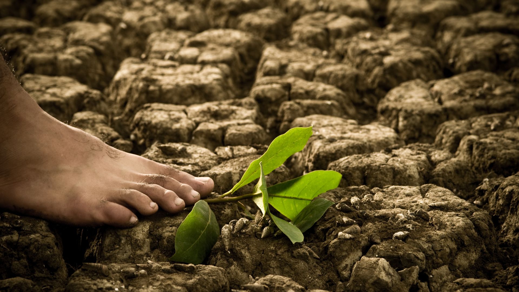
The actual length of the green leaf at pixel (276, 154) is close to nine centimetres.
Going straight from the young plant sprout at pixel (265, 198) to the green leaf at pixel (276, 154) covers five centimetres.
